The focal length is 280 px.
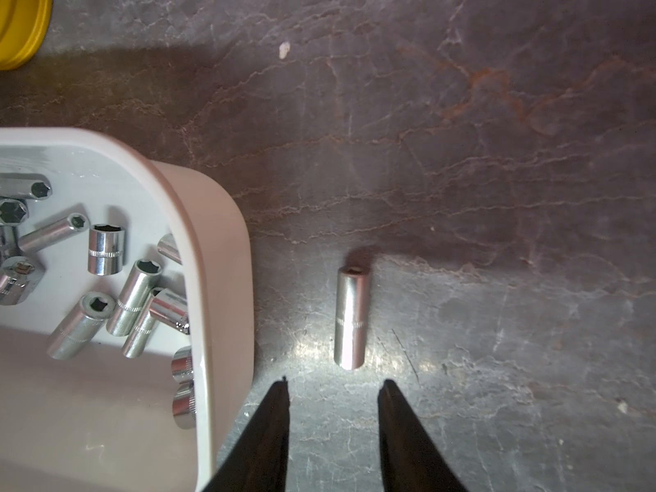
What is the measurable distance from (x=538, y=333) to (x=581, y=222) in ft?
0.175

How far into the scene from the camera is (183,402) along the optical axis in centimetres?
16.5

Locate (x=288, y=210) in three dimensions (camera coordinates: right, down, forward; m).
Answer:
(-0.022, -0.018, 0.152)

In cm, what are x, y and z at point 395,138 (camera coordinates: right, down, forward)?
(3.3, -4.9, 13.5)

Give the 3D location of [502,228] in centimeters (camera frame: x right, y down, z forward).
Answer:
(8.4, -0.8, 13.2)

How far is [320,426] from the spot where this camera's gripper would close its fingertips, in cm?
9.5

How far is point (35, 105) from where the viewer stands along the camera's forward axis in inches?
6.88

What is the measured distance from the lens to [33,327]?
0.207m

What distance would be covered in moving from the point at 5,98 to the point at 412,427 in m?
0.288

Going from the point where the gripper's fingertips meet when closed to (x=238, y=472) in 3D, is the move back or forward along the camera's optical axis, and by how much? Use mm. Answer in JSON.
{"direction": "back", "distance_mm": 35}

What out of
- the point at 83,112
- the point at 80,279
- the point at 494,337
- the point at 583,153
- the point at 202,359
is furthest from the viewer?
the point at 80,279

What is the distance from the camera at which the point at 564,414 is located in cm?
14.2

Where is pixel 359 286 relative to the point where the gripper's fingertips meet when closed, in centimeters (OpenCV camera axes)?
(1.5, -3.1, 4.1)

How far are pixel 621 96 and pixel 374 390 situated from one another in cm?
17.4

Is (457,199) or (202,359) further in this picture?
(457,199)

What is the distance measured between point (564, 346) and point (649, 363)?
0.117 ft

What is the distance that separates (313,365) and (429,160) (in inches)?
4.89

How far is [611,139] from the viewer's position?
0.118 metres

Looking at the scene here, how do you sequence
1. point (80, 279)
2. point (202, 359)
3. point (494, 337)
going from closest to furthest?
point (202, 359) → point (494, 337) → point (80, 279)

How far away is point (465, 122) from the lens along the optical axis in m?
0.128

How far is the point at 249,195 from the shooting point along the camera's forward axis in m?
0.155

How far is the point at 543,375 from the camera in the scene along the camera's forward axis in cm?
14.0

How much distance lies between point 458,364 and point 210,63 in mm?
201

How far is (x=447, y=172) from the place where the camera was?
0.436ft

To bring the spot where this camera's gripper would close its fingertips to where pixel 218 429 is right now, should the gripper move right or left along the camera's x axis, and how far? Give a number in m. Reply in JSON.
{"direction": "left", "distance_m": 0.045}

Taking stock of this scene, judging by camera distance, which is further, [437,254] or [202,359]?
[437,254]

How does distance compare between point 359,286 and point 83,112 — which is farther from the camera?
point 83,112
